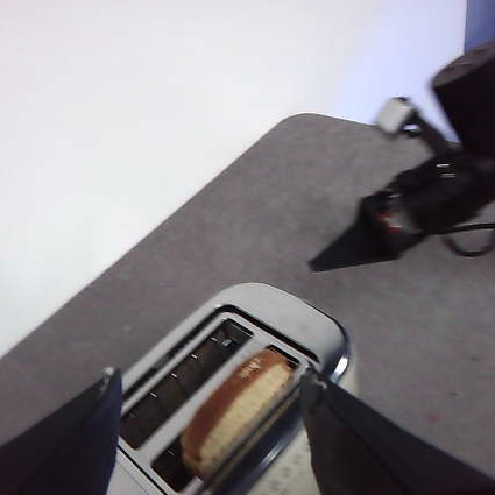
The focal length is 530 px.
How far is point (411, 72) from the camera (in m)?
1.358
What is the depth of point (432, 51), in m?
1.398
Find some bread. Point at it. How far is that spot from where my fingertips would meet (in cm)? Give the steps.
Where the fingertips would meet: pixel (216, 407), depth ≈ 12.3 cm
Bread: pixel (259, 381), depth ≈ 41.3 cm
Forward = object depth - fingertip depth = 41.3 - 12.3 = 29.0 cm
Right of the fingertips ≈ 3.5 cm
Down from the fingertips ≈ 5.0 cm
Total distance = √(forward² + right² + down²) = √(29.0² + 3.5² + 5.0²) = 29.6 cm
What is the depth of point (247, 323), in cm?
48.8
